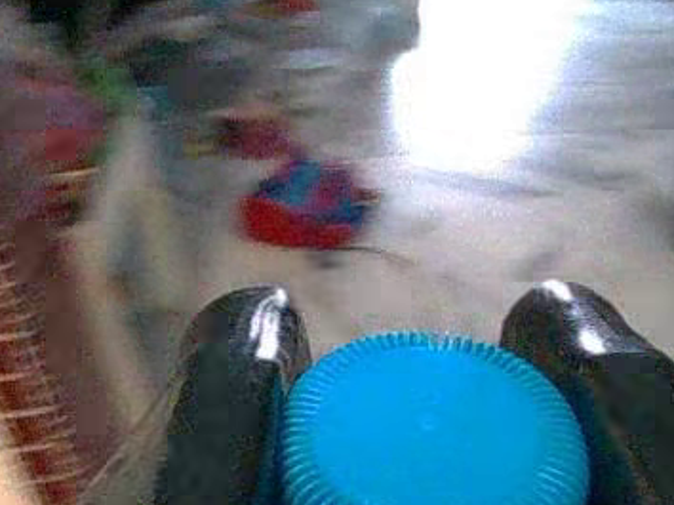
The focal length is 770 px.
The depth of the spot at pixel (x=343, y=395) is 2.9 inches.
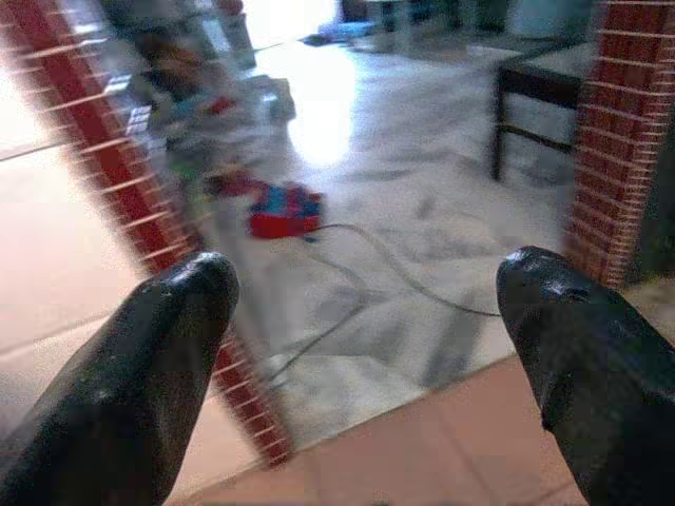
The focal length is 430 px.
The depth of the spot at pixel (x=74, y=140) is 16.6 inches.
